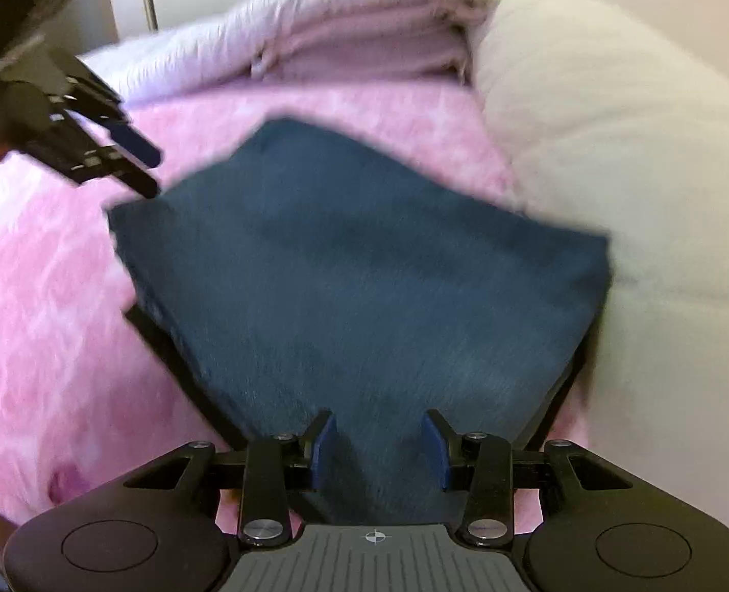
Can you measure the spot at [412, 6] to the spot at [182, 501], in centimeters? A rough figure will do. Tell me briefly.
~86 cm
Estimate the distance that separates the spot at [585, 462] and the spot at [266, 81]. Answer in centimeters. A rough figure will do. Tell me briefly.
Around 90 cm, point to point.
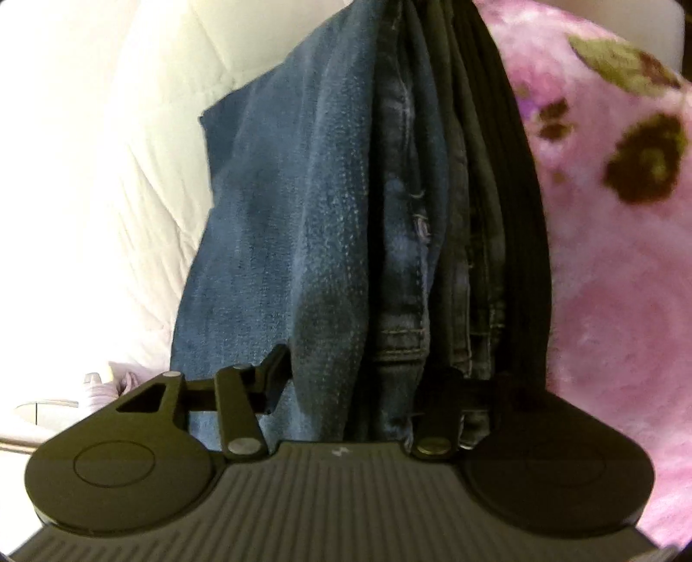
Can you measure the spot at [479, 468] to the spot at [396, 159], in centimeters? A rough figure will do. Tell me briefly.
~9 cm
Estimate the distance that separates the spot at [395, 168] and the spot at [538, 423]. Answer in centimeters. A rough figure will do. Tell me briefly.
Around 8 cm, point to point.
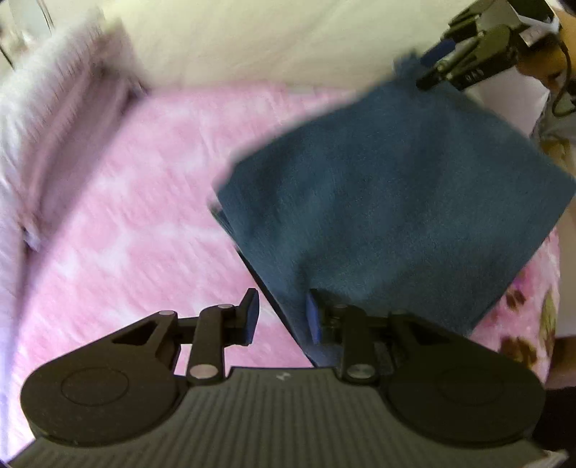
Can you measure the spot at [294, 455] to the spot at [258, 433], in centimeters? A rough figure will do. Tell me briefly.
~1 cm
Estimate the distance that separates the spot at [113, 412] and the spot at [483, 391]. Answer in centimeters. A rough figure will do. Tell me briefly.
Around 9 cm, point to point.
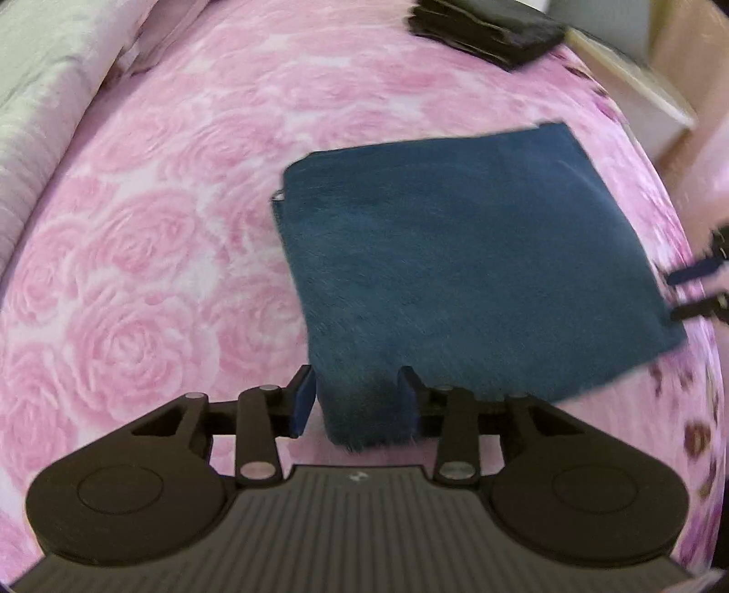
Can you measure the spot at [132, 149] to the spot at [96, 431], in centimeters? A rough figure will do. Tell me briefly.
~31 cm
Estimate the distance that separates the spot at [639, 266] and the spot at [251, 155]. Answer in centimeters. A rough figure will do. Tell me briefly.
Around 36 cm, point to point.
